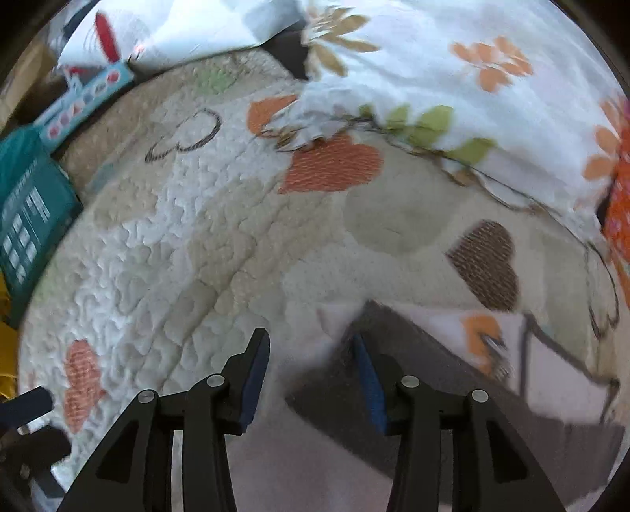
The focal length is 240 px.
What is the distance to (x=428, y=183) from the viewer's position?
190 millimetres

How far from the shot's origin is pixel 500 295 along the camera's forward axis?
0.465 ft

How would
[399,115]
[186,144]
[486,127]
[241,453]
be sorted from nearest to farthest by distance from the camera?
[241,453]
[486,127]
[399,115]
[186,144]

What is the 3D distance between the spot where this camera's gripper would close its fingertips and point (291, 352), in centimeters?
2.0

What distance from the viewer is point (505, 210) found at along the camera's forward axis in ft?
0.560

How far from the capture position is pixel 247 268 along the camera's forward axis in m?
0.166

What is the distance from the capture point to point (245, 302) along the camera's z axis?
15.6 cm

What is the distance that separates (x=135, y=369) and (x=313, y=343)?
13.0cm

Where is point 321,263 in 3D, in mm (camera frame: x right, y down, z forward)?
(7, -5, 166)

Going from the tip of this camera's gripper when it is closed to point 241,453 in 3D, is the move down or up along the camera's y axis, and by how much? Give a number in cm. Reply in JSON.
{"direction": "down", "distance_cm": 7.2}

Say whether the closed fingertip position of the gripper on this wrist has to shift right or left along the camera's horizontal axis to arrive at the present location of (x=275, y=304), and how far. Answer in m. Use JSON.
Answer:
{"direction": "left", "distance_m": 0.024}

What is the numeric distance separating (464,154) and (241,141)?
23.0cm

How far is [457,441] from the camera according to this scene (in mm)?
57

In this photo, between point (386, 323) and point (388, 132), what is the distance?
189 millimetres

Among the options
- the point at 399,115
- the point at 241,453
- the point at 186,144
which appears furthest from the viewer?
the point at 186,144

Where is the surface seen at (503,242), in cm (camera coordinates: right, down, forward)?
(16.6, -2.4, 15.9)

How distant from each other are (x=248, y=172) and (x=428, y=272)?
178 mm

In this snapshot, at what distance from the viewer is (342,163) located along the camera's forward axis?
20.7 centimetres

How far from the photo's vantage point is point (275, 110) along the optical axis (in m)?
0.262

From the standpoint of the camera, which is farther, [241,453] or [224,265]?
[224,265]

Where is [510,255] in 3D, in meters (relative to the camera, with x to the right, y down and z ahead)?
(0.168, -0.013, 0.154)

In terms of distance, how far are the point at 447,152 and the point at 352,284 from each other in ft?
0.521

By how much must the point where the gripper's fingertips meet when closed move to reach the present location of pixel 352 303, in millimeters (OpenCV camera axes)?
(25, -16, 21)

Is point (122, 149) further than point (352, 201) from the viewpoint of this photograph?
Yes

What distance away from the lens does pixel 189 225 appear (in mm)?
185

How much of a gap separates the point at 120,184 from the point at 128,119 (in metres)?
0.156

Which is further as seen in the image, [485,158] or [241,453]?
[485,158]
